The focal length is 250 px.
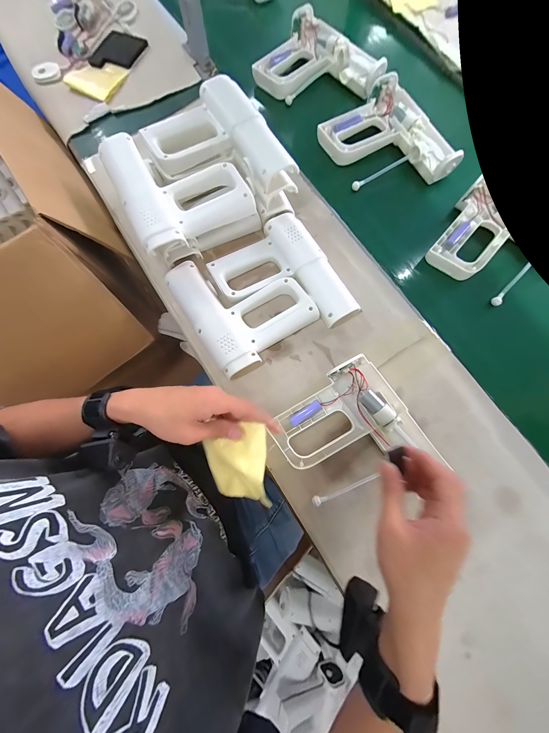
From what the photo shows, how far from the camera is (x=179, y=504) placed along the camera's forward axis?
0.369 metres

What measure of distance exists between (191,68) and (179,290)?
0.522 m

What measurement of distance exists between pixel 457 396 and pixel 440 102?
0.672m

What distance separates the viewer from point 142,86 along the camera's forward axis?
0.557 meters

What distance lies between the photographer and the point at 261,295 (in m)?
0.414

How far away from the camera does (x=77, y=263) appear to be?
1.185 feet

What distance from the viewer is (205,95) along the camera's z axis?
408mm

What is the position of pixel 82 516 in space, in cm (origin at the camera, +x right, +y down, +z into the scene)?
(-18.6, 14.5, 24.5)

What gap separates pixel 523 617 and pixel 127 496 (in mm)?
538

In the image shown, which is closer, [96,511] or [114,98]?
[96,511]

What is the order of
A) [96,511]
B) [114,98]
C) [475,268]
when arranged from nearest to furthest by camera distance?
[96,511] < [475,268] < [114,98]

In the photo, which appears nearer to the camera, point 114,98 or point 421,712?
point 421,712

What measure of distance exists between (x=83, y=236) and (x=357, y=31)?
831 millimetres

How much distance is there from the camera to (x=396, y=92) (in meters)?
0.489

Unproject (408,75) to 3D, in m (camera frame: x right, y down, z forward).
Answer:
(0.314, -0.683, 0.595)

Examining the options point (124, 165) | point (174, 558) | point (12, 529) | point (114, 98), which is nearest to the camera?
point (12, 529)

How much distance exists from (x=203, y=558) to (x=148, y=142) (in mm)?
638

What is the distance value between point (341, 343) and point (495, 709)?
0.509m

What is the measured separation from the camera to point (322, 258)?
0.413 m

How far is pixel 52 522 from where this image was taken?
0.217 m

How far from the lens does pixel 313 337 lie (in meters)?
0.417

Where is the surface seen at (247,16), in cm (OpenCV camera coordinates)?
(-6.6, -85.9, 62.3)
